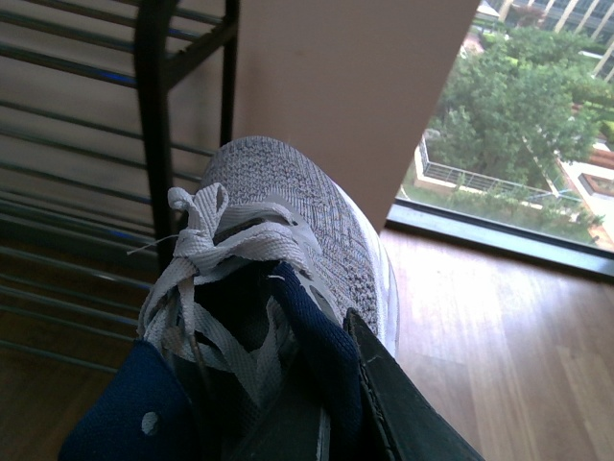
The camera is separated from the surface at x=502, y=232 by 1.079 metres.
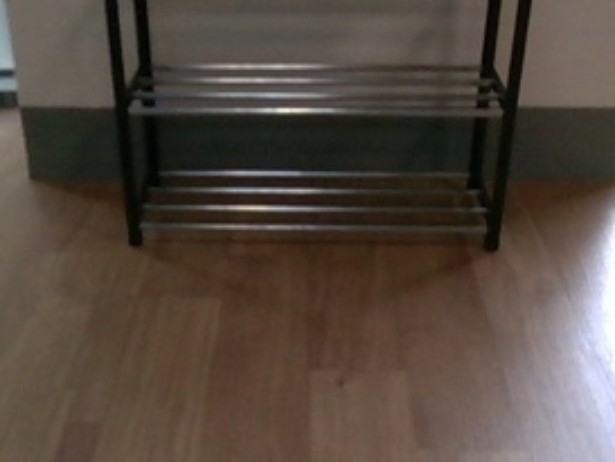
The camera is separated from the surface at x=140, y=127 by 1.427 metres.
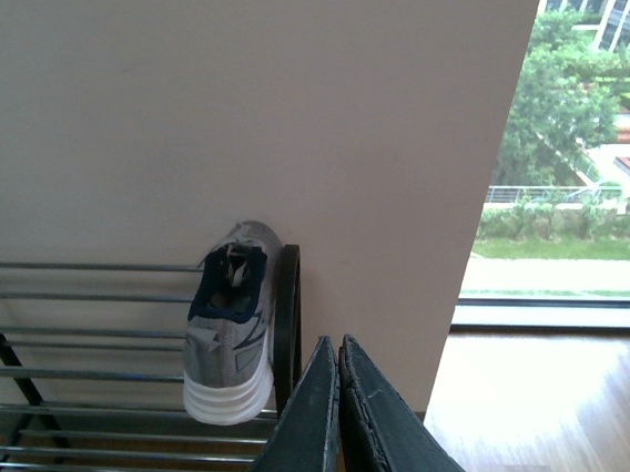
The camera is separated from the surface at x=296, y=274 by 0.510 metres.
